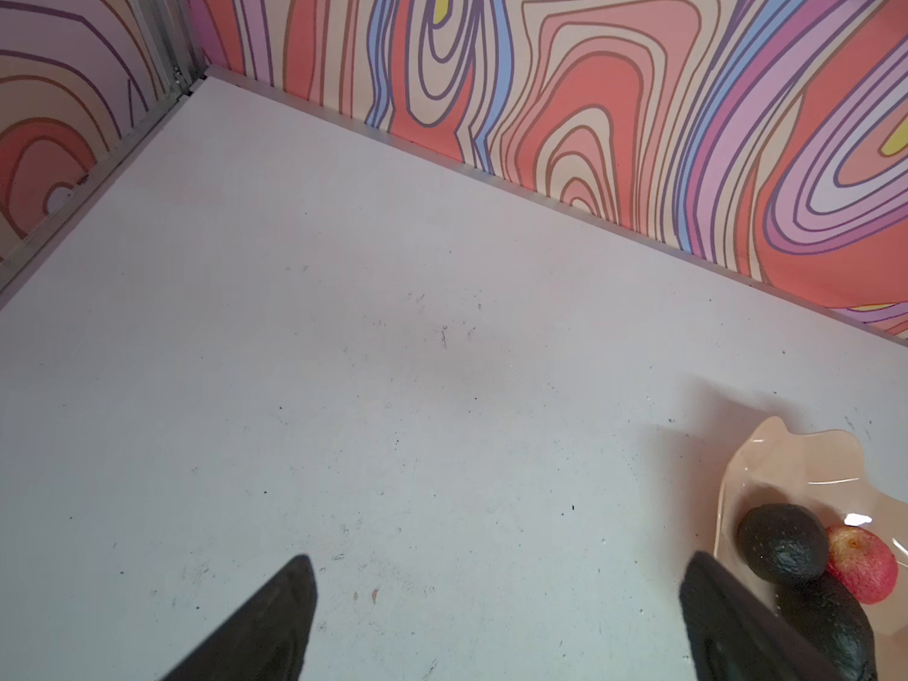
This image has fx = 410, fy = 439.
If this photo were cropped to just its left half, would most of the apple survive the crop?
No

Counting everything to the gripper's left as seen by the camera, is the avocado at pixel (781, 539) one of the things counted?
No

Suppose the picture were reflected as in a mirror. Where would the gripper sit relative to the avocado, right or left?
Right

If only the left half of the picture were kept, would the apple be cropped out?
Yes

